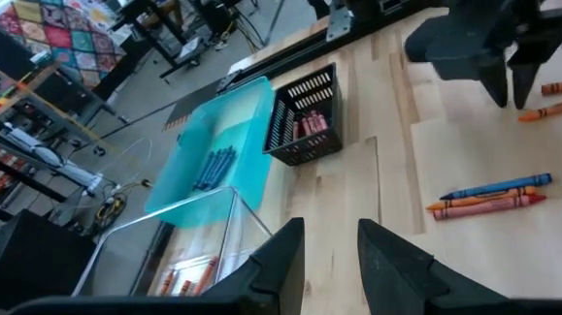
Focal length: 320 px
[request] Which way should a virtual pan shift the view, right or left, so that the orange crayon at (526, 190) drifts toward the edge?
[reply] left
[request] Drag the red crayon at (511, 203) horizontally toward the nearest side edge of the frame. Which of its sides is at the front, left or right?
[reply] right
